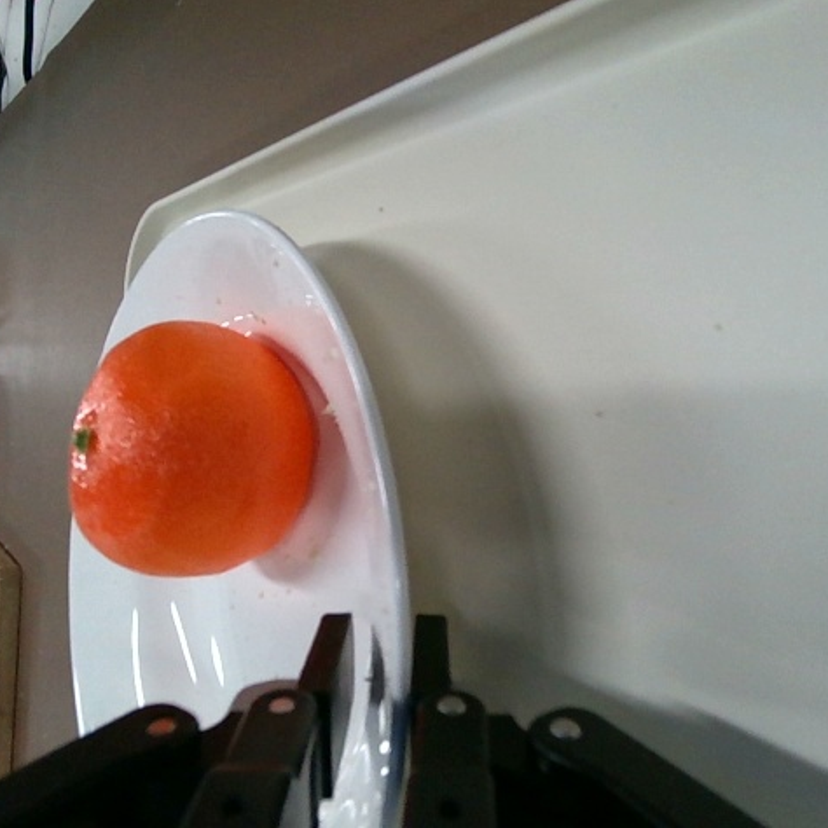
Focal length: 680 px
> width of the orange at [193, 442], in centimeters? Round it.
6 centimeters
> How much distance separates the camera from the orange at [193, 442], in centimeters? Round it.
17 centimeters
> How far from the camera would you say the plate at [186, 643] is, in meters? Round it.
0.25 meters
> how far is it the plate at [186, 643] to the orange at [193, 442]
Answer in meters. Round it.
0.12 meters
